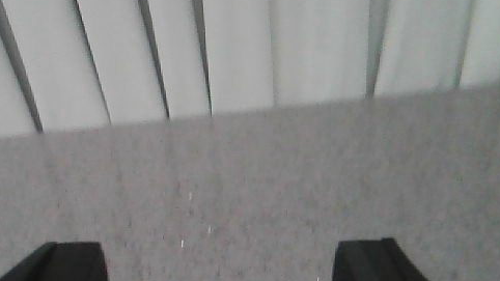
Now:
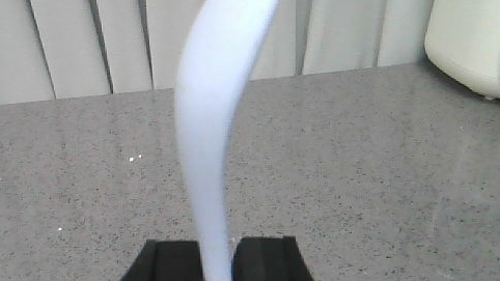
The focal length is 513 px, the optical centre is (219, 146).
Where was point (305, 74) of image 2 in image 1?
[377, 97]
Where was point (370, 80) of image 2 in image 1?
[452, 103]
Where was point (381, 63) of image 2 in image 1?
[464, 86]
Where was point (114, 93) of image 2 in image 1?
[171, 120]
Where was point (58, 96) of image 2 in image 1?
[114, 123]
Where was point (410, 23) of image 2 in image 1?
[497, 39]
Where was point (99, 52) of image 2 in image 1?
[155, 76]
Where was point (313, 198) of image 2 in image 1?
hidden
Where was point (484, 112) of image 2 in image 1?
out of view
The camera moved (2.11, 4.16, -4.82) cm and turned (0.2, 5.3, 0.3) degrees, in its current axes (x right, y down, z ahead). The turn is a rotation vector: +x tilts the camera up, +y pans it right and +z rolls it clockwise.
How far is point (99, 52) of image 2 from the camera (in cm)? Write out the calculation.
Same point in image 1: (155, 76)
Lens distortion: small
Corrected for the turn = (155, 76) rotated by (-0.2, -5.3, -0.3) degrees = (106, 77)
Disparity in y = 77 - 52 = 25 px
Pixels from centre = 77 - 146 = -69 px
Depth = (focal length * move down - pixels from centre * move ahead) / disparity = (513 * 4.16 - (-69) * (-4.82)) / 25 = (2134.08 - 332.58) / 25 = 1801.5 / 25 = 72.1 cm
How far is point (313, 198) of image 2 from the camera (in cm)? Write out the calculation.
Same point in image 1: hidden, so can't triangulate
Depth by eye: about 54.3 cm
